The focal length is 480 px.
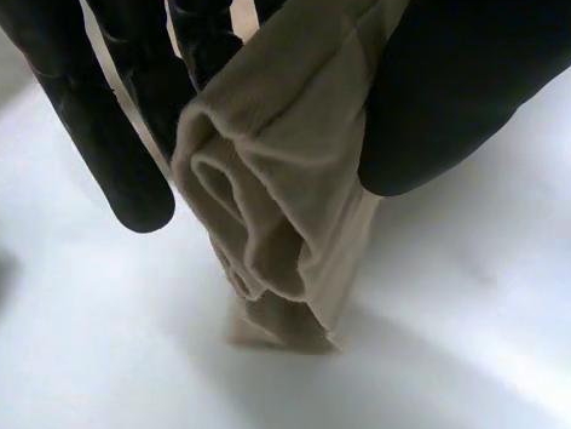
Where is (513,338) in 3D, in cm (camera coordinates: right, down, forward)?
(9.8, 5.3, 20.6)

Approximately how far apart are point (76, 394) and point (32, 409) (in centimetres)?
3.2

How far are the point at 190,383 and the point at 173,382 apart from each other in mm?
10

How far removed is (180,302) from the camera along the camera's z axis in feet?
0.896

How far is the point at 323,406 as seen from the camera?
212 millimetres

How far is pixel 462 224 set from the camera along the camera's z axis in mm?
247

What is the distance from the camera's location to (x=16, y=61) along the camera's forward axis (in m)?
0.645

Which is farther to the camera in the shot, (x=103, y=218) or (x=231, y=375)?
(x=103, y=218)

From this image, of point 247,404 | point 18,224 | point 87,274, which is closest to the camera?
point 247,404

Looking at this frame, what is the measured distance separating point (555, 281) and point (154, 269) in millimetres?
222

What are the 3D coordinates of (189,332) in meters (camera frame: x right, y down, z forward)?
(-0.053, 0.065, 0.257)

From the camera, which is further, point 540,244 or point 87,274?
point 87,274

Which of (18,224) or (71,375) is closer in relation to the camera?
(71,375)

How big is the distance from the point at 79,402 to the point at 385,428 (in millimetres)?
168

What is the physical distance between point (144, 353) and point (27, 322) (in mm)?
115

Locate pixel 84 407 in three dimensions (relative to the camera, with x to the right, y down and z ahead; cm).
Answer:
(-11.1, 10.6, 25.4)

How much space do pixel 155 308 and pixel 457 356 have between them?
0.168 metres

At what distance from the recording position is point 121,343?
0.271 meters

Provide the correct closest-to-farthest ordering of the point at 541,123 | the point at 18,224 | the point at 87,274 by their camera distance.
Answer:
1. the point at 541,123
2. the point at 87,274
3. the point at 18,224

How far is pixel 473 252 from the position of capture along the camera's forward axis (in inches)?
9.30

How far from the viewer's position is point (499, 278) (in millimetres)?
225

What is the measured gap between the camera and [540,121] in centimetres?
26.7

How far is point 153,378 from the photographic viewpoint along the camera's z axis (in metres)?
0.248
